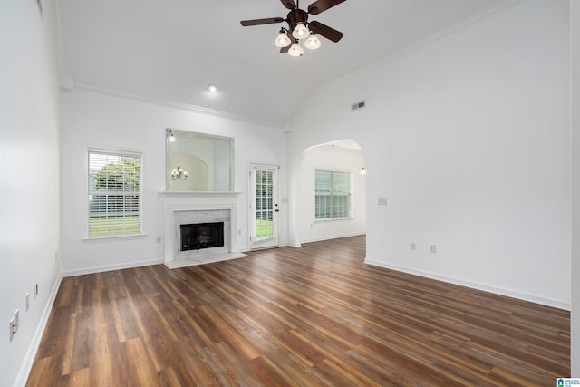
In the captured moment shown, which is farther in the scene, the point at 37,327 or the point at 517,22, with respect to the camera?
the point at 517,22

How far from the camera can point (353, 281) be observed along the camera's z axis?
4203mm

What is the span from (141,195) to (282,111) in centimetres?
372

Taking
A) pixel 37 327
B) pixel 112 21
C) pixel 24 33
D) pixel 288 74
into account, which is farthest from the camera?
pixel 288 74

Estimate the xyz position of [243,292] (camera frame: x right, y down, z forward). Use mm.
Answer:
(-640, 1354, 3754)

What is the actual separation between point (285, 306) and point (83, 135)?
443cm

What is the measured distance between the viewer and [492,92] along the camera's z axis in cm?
372

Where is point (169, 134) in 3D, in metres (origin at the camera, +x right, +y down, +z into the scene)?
(-2.45, -1.20, 5.59)

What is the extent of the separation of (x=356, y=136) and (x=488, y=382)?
4.35 m

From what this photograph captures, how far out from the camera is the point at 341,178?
9086 millimetres

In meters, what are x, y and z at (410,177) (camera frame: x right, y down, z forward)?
(2.04, -0.28, 4.62)

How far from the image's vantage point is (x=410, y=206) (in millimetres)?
4633

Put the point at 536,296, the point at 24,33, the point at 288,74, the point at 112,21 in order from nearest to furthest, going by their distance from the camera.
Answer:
the point at 24,33 < the point at 536,296 < the point at 112,21 < the point at 288,74

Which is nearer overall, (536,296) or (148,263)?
(536,296)

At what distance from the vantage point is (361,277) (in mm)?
4387

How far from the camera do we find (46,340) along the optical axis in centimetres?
253

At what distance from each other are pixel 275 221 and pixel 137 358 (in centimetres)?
505

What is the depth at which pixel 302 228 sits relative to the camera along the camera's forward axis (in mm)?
7684

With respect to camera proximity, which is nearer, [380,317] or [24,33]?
[24,33]

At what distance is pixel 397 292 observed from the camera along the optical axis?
3.72 m

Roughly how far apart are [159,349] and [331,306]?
183 cm

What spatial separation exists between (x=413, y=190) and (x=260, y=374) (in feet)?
12.2

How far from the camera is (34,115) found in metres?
2.38
